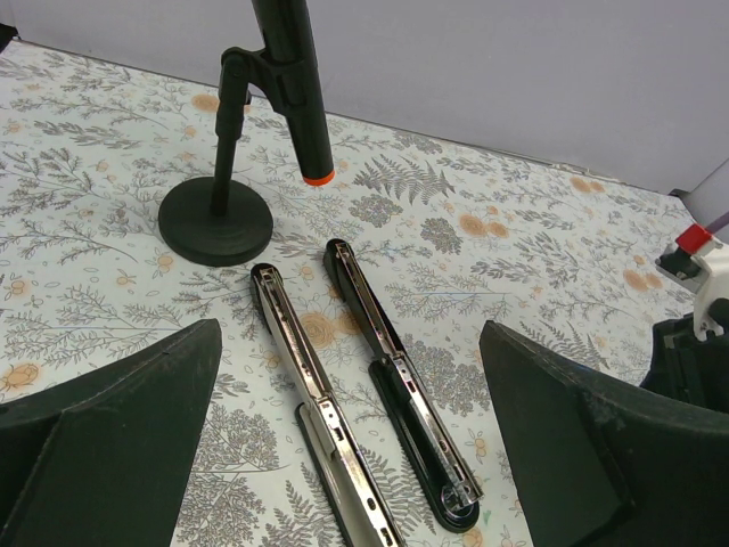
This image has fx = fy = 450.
Q: Can you tell how far point <417, 94> is from the camera, in centimetres? No need to be exact. Format: JSON
A: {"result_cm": 67}
Q: Is point <500, 386> farther from the camera than point <136, 320>? Format: JSON
A: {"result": false}
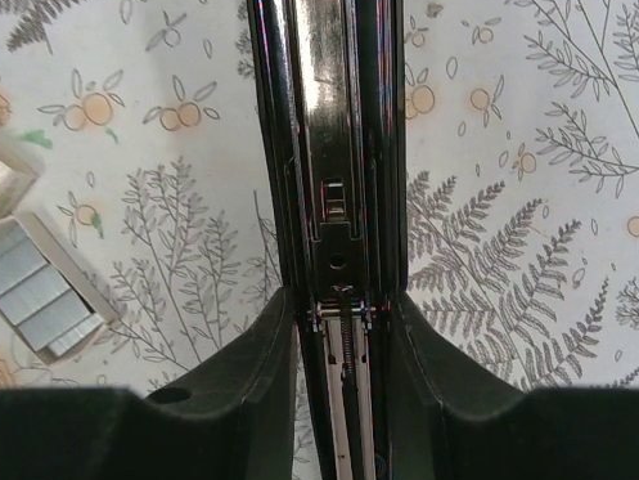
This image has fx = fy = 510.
Q: Can you tell how far point <487, 175> is from the camera, in centimetres? No need to be exact. Format: JSON
A: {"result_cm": 21}
Q: Is point <116, 134> farther from the camera than point <286, 447>? Format: JSON
A: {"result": true}
